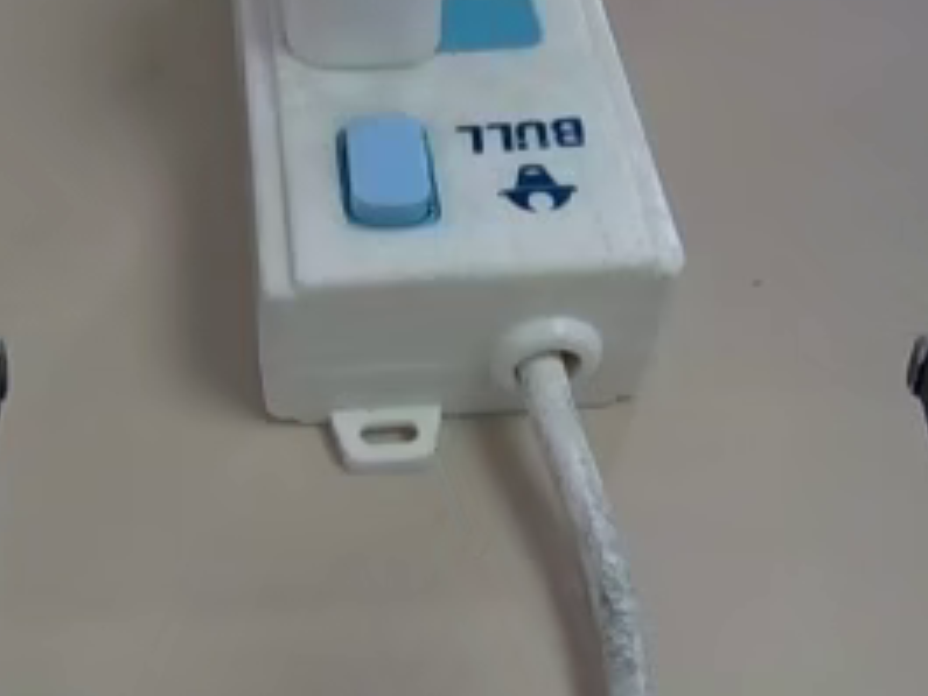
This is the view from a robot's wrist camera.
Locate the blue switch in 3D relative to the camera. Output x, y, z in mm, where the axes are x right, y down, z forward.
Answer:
(9, -13, 184)
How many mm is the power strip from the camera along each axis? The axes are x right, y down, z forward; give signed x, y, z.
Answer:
(18, -10, 186)
